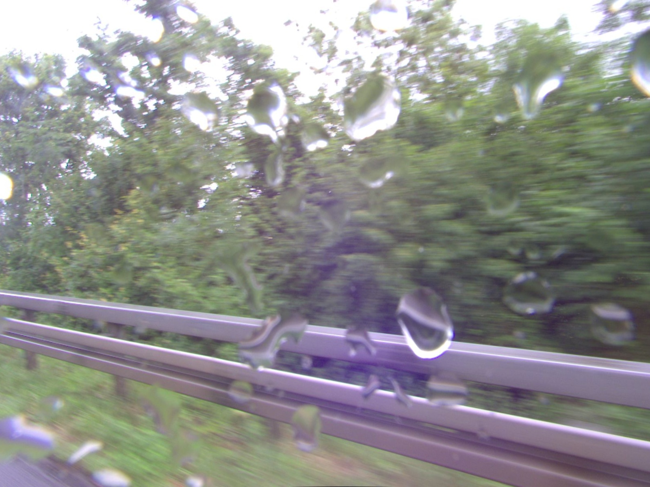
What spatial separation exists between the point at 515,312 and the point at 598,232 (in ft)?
6.79

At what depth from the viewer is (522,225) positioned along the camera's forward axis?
13.6ft

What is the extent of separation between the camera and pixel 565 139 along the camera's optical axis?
5101 mm

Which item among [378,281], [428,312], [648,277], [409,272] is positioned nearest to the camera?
[648,277]

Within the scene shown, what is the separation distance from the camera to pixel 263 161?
8.87 metres

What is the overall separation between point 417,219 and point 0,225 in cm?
1164

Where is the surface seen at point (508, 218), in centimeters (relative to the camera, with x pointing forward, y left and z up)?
(432, -202, 27)

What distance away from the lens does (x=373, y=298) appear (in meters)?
4.79

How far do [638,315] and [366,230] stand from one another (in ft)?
9.31

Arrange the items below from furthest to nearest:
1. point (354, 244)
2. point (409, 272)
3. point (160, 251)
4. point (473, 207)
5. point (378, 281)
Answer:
point (160, 251)
point (473, 207)
point (354, 244)
point (378, 281)
point (409, 272)

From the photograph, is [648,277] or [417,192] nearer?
[648,277]

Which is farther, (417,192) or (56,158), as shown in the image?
(56,158)

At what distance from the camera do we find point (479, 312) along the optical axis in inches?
172

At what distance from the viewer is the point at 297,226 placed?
22.4 ft

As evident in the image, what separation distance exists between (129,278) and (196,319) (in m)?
2.59

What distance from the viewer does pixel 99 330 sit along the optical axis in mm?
7978

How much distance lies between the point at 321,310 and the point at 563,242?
3.12 m

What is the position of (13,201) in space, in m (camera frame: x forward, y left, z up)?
(11.63, 8.78, 1.13)

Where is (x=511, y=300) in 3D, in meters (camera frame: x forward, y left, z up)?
(4.87, -2.32, -0.68)

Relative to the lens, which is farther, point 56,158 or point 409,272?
point 56,158

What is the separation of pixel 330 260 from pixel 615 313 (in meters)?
3.26

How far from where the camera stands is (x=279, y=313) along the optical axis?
5520 mm

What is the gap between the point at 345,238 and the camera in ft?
17.1
